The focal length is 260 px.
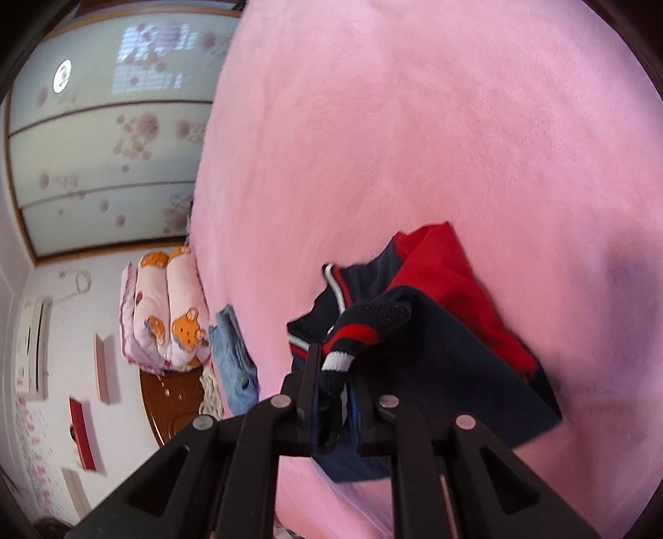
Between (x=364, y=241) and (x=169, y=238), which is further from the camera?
(x=169, y=238)

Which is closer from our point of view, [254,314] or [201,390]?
[254,314]

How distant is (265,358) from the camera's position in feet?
1.573

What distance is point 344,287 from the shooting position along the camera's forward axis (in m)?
0.239

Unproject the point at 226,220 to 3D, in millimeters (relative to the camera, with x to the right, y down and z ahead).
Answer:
(-295, -179, 645)

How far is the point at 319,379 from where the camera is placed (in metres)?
0.094

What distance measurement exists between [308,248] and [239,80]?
0.655 meters

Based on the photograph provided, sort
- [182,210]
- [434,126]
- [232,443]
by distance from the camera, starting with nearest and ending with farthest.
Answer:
[232,443] < [434,126] < [182,210]

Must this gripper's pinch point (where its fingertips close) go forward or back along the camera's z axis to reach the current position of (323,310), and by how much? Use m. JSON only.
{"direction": "forward", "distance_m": 0.151}

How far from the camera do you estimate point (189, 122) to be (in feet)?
4.357

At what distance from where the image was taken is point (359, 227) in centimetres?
22.5

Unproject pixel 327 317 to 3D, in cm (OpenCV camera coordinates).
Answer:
(-0.5, 3.7, 28.0)

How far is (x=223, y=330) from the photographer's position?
0.620 metres

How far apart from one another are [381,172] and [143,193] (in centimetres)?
219.0

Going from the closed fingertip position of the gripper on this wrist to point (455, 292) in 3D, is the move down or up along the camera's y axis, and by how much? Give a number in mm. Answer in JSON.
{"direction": "up", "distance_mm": 32}

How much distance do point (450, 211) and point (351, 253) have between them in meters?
0.110

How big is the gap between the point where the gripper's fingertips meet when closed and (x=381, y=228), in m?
0.119

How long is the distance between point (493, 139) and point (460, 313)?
4.31 inches

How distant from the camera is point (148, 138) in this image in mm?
1229

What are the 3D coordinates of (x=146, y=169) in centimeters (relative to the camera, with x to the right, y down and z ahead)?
(-142.9, -88.4, 141.1)

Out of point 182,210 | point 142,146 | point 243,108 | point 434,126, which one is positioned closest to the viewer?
point 434,126

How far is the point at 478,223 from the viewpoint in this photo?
13.4cm

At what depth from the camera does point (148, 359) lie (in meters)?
1.119

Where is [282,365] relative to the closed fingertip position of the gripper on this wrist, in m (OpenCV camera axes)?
(-0.086, 0.101, 0.284)

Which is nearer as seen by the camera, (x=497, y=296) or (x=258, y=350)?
(x=497, y=296)

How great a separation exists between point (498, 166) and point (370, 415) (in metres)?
0.148

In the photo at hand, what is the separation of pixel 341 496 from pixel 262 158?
0.600 meters
